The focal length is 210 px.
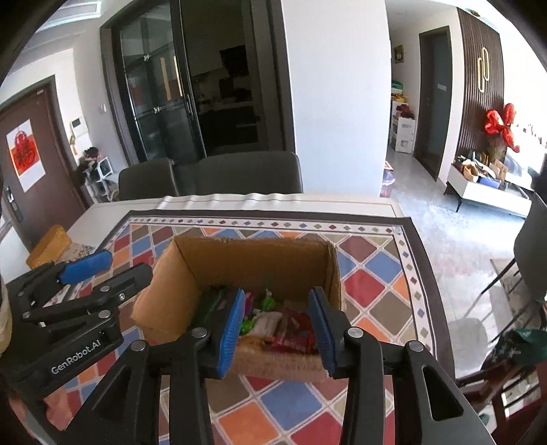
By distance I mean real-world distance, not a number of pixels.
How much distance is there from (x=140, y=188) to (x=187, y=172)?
0.92 meters

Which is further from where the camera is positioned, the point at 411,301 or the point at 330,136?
the point at 330,136

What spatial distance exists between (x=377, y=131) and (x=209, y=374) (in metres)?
1.38

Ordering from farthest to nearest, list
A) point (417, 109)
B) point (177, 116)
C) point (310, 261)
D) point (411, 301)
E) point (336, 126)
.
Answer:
point (417, 109) > point (177, 116) > point (336, 126) > point (411, 301) > point (310, 261)

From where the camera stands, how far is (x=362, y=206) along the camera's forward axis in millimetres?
553

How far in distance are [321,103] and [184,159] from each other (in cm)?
118.5

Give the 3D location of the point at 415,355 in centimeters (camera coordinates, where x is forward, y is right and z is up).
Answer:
(6.0, 5.5, -4.7)

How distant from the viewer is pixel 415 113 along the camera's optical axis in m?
2.28

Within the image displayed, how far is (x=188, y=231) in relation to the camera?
1.786 ft

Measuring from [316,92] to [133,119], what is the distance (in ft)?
5.04

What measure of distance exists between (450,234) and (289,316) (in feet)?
6.02

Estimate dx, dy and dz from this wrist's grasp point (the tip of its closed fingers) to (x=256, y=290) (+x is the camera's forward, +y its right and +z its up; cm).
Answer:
(20.9, -3.4, -5.3)

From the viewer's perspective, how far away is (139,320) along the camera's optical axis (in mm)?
197

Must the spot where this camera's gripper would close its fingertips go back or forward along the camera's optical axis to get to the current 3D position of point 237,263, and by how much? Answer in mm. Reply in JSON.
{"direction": "forward", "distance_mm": 170}

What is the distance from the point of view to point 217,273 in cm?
32.4

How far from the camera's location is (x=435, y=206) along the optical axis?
168.1 centimetres

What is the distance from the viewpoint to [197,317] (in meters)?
0.33

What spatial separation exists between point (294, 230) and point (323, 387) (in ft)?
1.14

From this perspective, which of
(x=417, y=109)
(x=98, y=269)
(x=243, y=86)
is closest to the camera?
(x=98, y=269)

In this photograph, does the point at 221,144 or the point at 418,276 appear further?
the point at 221,144

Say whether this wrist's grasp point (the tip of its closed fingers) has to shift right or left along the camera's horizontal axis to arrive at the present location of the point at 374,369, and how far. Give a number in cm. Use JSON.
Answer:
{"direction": "right", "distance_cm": 3.3}

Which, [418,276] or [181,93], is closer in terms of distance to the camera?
[418,276]

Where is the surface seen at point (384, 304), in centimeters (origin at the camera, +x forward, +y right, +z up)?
(32.7, 19.3, -12.2)

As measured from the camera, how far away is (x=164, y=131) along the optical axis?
142.4 cm

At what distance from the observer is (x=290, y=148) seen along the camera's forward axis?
4.119 ft

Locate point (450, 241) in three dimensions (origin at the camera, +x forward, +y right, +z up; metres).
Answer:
(1.323, 1.451, -0.049)

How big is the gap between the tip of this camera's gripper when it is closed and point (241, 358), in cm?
9.2
